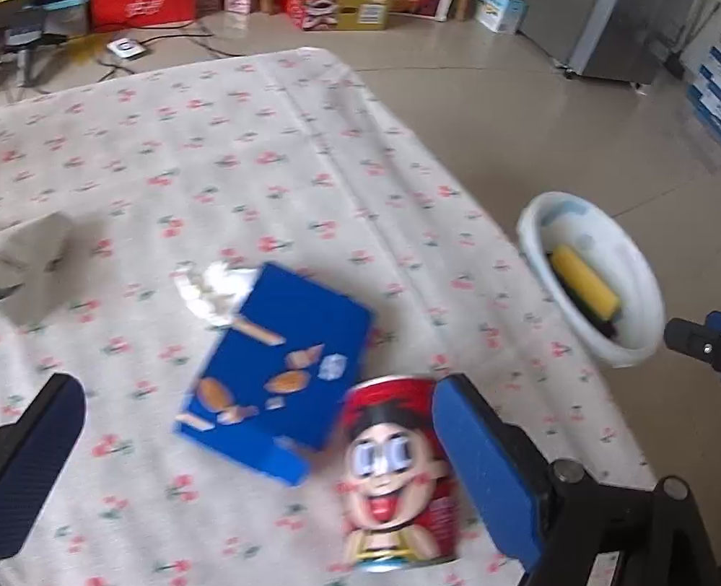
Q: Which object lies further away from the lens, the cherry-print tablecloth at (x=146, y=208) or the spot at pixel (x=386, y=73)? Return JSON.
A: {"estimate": "spot at pixel (x=386, y=73)"}
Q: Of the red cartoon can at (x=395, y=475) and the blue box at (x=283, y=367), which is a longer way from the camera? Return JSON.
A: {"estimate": "blue box"}
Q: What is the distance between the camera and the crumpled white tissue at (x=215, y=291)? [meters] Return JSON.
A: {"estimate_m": 0.243}
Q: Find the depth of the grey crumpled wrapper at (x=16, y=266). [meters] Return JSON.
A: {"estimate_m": 0.190}
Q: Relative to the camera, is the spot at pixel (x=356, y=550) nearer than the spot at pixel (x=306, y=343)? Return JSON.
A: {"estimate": true}
